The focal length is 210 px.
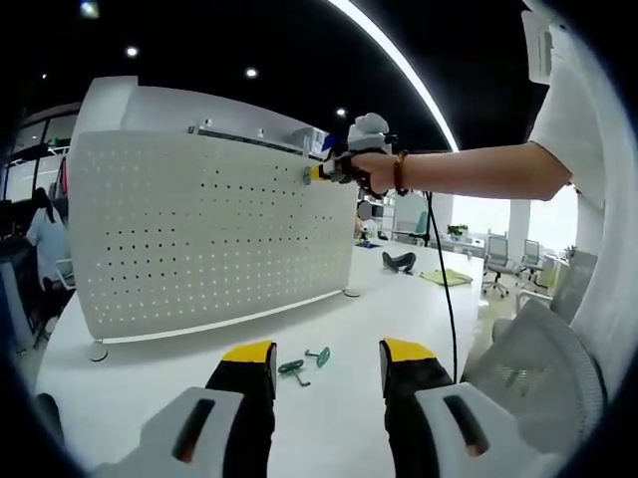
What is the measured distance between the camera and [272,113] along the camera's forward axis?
2.812 m

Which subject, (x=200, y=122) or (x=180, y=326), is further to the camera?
(x=200, y=122)

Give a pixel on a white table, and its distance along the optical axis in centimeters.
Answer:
(339,329), 43.6 centimeters

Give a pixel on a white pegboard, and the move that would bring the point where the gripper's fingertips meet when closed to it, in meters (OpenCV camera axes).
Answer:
(200, 239), offset (-0.219, -0.059, 0.209)

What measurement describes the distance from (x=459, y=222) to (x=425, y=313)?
206.96 inches

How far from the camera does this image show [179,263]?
31.0 cm

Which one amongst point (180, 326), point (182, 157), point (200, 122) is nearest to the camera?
point (182, 157)

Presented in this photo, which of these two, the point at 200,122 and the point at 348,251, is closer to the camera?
the point at 348,251

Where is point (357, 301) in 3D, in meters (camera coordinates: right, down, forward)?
(0.097, 0.167, 0.596)

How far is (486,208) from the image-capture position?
4173 millimetres

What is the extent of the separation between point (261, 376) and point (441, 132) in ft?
16.097

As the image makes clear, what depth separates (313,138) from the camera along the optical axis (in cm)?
286.8

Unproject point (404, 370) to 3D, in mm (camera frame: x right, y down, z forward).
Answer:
(34, 54, 74)

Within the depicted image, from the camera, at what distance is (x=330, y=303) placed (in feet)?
1.869

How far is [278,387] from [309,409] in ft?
0.193

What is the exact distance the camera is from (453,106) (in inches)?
95.29

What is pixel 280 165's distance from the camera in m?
0.425

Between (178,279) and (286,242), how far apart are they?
0.250 meters

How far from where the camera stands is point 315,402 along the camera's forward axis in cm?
22.8
